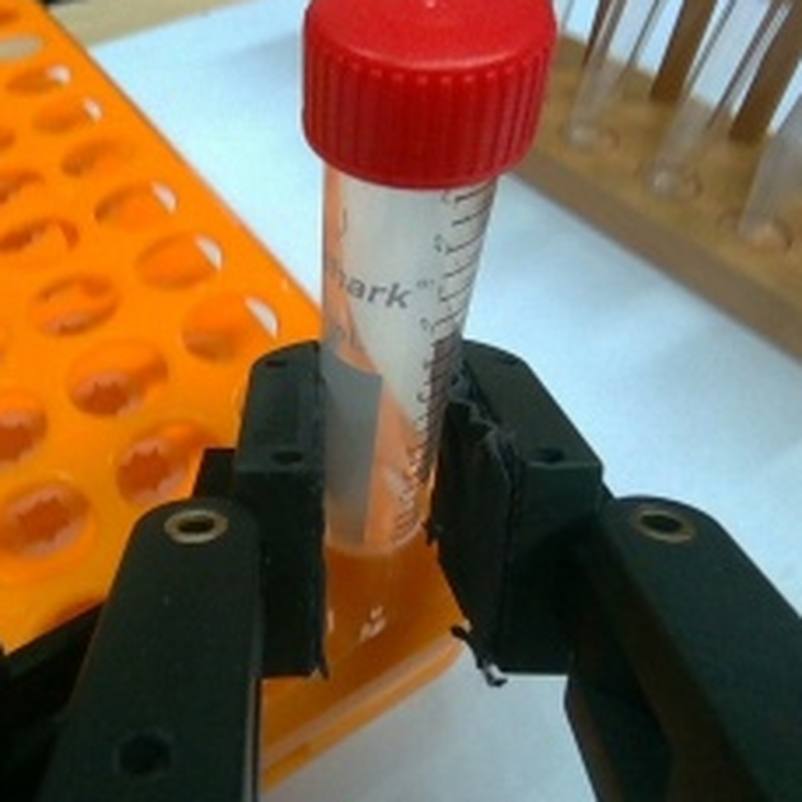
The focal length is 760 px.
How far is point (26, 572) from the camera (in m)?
0.112
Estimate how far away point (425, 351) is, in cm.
7.2
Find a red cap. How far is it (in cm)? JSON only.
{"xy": [429, 40], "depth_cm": 5.0}
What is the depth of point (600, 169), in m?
0.231
